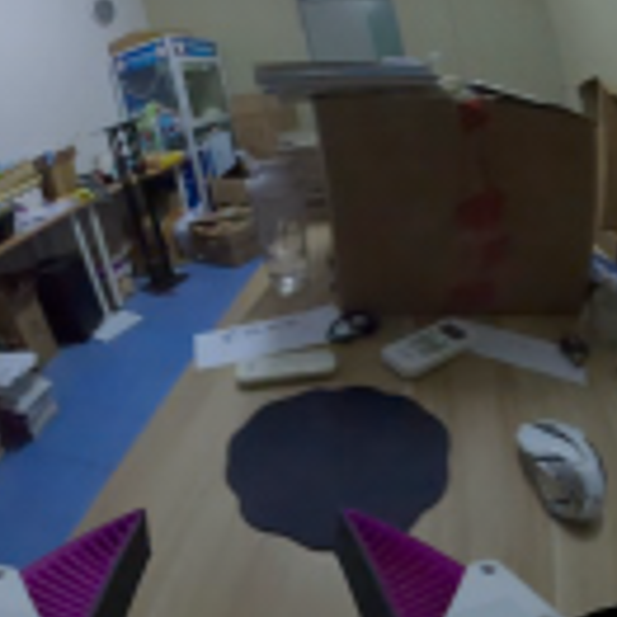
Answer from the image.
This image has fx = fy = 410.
Find the large cardboard box. Give the pixel, then the depth in m. (454, 200), 0.50 m
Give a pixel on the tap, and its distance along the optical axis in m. I don't see any tap in this image.
Relative to the camera, is point (237, 266) farther off than the mouse? Answer yes or no. Yes.
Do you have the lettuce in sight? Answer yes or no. No.
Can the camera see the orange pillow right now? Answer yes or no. No.
